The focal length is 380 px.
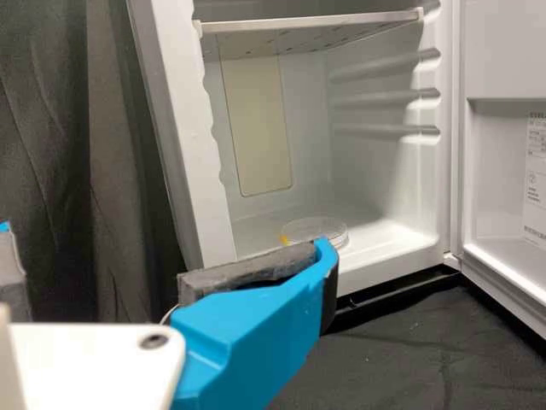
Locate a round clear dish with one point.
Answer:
(316, 233)

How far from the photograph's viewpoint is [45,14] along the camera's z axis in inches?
26.55

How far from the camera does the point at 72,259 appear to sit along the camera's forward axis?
753mm

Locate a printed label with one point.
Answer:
(537,171)

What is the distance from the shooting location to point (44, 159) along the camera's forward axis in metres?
0.711

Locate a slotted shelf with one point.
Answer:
(316, 26)
